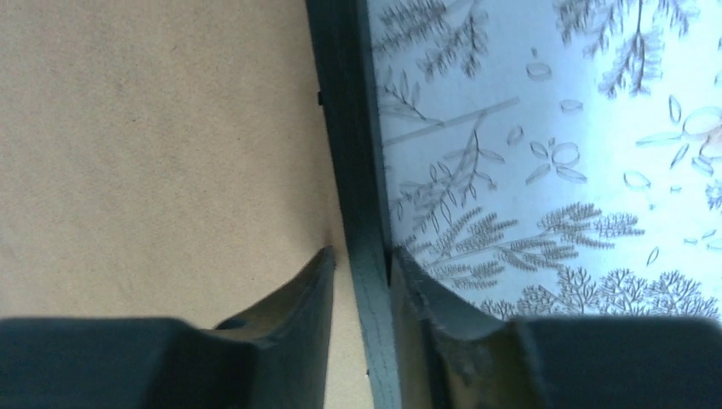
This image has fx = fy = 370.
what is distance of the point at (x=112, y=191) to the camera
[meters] 0.169 meters.
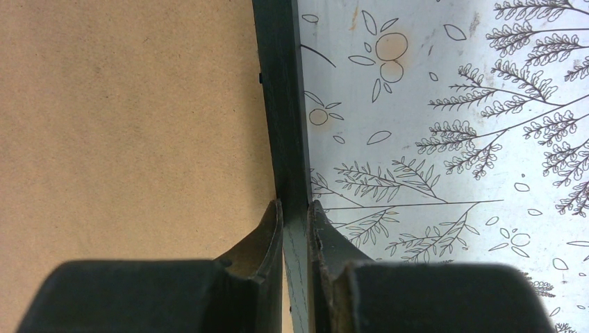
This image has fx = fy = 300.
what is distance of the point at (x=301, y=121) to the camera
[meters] 0.127 meters.
